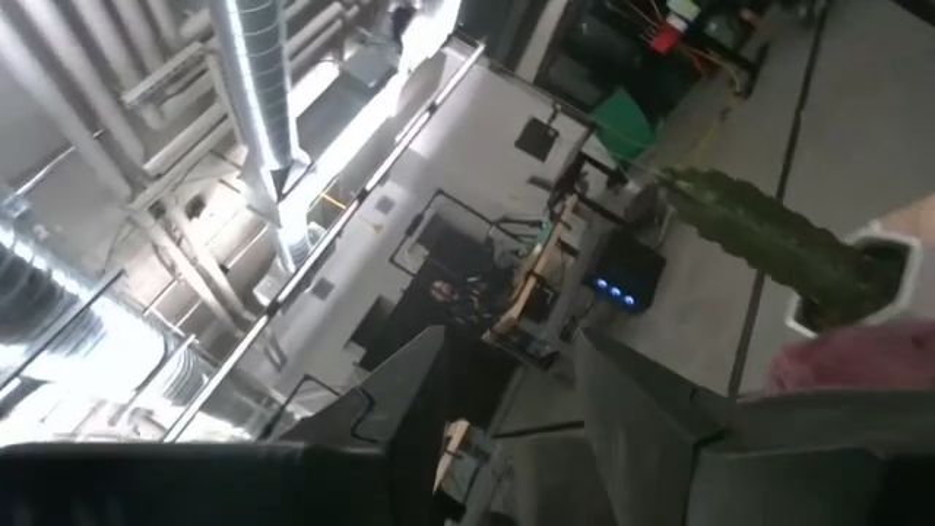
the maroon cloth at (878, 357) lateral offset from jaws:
286mm right.
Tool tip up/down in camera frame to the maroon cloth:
Down.
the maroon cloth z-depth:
341mm.
